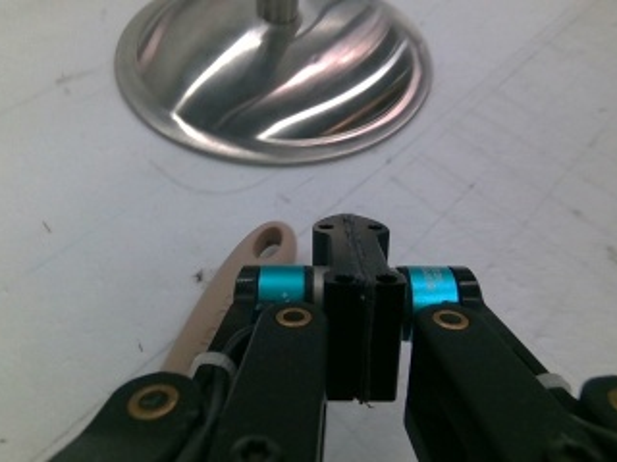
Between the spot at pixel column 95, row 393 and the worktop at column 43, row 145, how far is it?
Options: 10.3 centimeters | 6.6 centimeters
10.3 centimeters
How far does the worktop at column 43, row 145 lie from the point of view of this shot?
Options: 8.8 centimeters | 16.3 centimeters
16.3 centimeters
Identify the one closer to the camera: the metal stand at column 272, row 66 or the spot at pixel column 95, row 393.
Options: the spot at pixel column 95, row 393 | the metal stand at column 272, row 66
the spot at pixel column 95, row 393
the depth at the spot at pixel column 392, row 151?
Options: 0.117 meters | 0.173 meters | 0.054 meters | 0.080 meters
0.173 meters
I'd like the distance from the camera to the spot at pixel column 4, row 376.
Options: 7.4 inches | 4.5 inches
4.5 inches
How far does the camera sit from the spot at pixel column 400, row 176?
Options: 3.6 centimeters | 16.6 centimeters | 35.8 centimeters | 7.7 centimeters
16.6 centimeters
